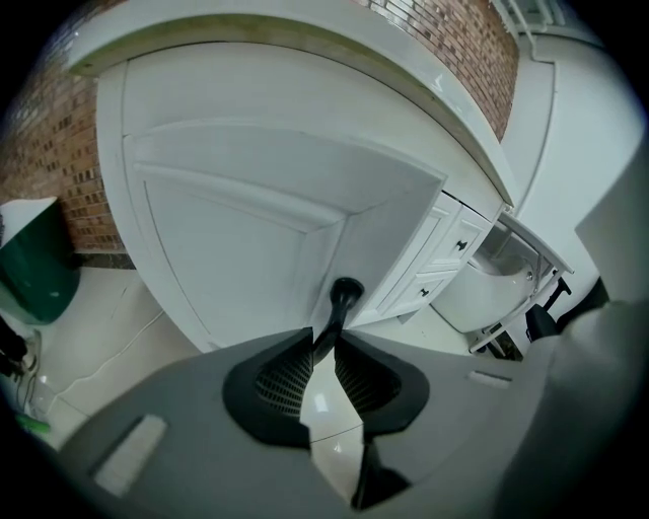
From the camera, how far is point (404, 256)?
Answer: 0.342 metres
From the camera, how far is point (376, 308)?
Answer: 0.493 metres
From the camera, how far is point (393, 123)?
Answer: 0.144 metres
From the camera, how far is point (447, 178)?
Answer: 0.219 metres
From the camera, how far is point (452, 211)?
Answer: 0.281 metres
